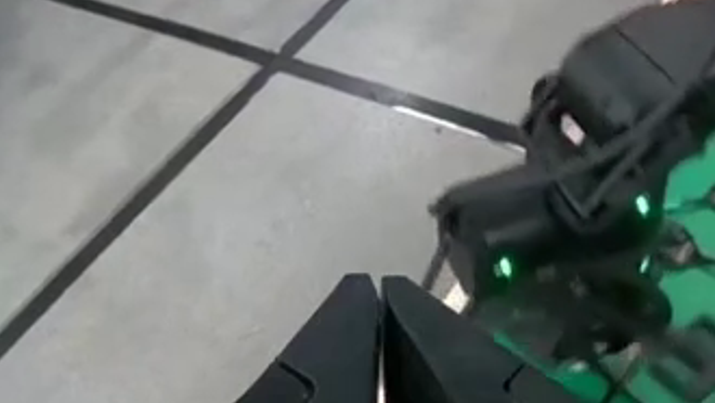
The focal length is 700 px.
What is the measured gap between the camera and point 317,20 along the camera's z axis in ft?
7.696

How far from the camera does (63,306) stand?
1.780m

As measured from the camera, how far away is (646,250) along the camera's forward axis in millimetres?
420

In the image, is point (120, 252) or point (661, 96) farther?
point (120, 252)

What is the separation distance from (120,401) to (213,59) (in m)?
1.191

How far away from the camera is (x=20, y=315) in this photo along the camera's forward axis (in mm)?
1786

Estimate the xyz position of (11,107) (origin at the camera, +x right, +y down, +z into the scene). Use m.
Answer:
(-1.217, -0.332, 2.380)

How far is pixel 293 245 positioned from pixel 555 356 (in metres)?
1.359

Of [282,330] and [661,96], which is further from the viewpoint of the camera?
[282,330]

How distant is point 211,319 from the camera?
5.486 feet

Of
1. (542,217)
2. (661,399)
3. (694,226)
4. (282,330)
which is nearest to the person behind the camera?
(542,217)

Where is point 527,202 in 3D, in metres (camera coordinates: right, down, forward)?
(0.091, 0.000, 0.387)

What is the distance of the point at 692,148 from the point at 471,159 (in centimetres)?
148.8

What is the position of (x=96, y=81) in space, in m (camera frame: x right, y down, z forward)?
(-0.912, -0.420, 2.382)

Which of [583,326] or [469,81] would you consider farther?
[469,81]

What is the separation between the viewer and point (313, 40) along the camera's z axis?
2279 mm

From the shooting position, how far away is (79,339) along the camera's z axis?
5.599 feet

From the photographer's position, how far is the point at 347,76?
6.973 ft

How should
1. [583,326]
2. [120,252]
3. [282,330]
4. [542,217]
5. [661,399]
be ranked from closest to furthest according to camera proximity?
[542,217]
[583,326]
[661,399]
[282,330]
[120,252]

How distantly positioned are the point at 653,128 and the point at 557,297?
0.126 m

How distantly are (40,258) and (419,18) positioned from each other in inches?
53.11

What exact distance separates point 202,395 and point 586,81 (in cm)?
136.1

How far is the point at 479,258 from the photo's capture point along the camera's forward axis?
15.56 inches
